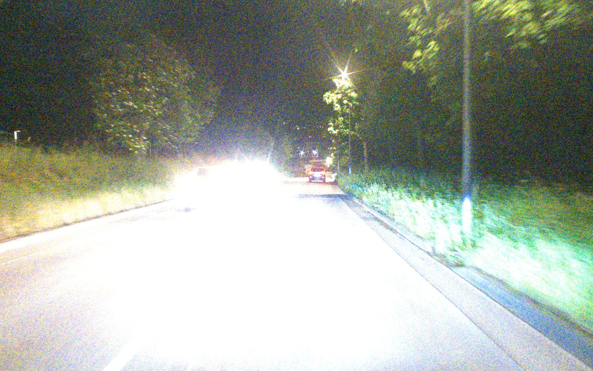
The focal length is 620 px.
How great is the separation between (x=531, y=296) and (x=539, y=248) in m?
1.05

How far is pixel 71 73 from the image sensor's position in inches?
2073

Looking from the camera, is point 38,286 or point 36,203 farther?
point 36,203

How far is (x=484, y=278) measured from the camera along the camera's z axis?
7985 millimetres

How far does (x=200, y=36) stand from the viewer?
34.9 metres

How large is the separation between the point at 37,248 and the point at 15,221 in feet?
3.21

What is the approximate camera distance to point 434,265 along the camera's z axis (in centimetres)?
983

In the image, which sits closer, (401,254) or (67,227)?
(401,254)

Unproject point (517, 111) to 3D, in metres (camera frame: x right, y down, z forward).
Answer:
(10.23, -3.25, 28.26)

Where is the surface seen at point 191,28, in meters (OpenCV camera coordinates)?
(-5.96, -8.55, 35.21)

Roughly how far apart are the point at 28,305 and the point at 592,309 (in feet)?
19.1

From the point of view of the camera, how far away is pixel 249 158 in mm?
69062

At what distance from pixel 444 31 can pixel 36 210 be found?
10742 millimetres

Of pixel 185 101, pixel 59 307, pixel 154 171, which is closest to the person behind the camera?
pixel 59 307

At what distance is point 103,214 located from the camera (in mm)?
16606

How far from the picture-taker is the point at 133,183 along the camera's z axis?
68.2 ft

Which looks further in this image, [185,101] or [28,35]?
[28,35]

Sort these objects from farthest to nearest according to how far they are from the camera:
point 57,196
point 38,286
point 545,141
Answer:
1. point 545,141
2. point 57,196
3. point 38,286

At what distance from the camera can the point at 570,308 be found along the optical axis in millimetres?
5838

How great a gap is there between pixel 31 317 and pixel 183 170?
2951 cm

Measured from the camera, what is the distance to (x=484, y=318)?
21.0 ft

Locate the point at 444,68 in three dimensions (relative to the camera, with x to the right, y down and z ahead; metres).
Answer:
(3.84, -2.89, 15.84)

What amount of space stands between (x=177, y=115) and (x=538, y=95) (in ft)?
54.4
